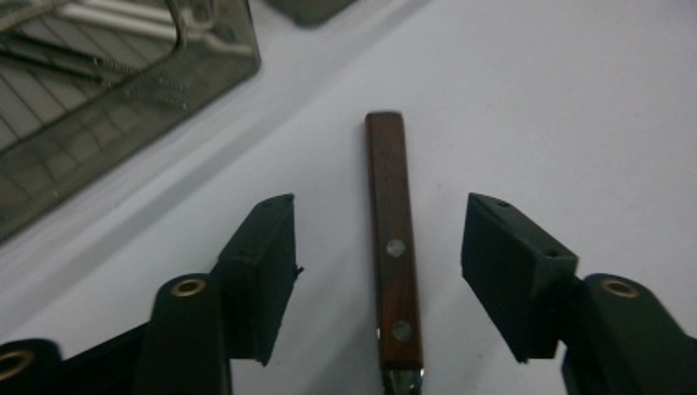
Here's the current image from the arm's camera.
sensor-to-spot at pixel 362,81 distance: 17.1cm
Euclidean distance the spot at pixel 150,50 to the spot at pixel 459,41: 15.5cm
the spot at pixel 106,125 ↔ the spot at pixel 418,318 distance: 12.9cm
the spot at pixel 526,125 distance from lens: 16.1cm
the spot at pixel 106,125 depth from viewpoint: 13.0cm
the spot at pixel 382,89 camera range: 16.9cm
